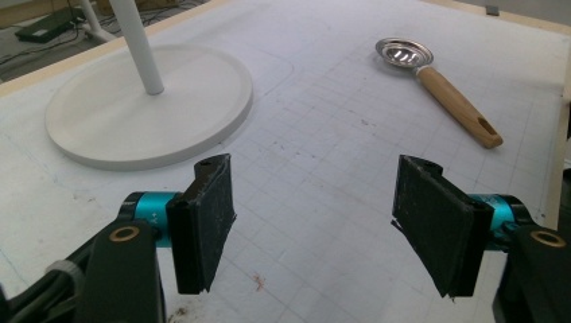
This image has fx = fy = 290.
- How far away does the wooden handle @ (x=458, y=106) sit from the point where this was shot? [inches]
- 11.6 in
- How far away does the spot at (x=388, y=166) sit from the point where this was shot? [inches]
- 10.2 in
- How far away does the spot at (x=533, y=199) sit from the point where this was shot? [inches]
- 9.3 in
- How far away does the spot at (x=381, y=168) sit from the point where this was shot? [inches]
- 10.1 in
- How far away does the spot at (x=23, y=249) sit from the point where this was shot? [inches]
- 8.0 in
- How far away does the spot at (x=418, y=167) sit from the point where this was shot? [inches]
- 3.7 in
